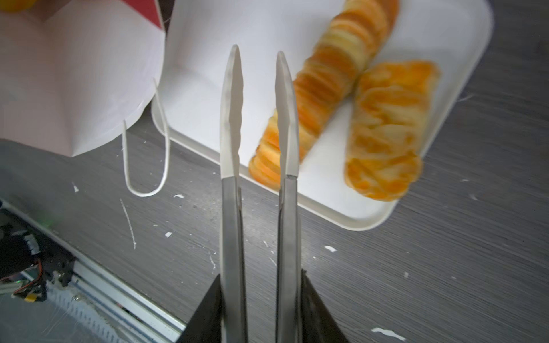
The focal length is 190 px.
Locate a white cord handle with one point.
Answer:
[145, 195]

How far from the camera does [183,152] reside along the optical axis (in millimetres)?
264

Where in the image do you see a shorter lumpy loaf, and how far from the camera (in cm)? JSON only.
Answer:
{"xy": [386, 124], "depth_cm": 16.0}

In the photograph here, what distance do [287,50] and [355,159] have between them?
0.438 feet

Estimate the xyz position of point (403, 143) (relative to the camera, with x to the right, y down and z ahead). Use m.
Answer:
(0.114, -0.022, 0.155)

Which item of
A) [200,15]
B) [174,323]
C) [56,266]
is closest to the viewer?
[200,15]

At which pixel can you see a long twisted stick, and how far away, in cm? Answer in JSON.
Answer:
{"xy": [335, 74], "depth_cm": 17.4}

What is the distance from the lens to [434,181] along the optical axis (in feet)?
0.636

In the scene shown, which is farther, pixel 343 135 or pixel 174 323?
pixel 174 323

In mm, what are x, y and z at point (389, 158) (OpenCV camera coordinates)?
(107, -12, 161)

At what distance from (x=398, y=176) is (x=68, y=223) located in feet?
1.640

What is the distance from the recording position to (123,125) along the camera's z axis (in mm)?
247

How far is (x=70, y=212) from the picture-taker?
336 mm

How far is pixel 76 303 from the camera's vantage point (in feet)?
1.163

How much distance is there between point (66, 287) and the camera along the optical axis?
0.350 m

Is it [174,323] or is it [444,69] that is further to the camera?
[174,323]

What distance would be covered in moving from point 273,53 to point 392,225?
22.1 cm

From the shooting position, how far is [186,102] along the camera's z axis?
0.822ft

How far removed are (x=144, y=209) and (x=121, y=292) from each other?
0.158 metres

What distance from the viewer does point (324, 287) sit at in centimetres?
23.6
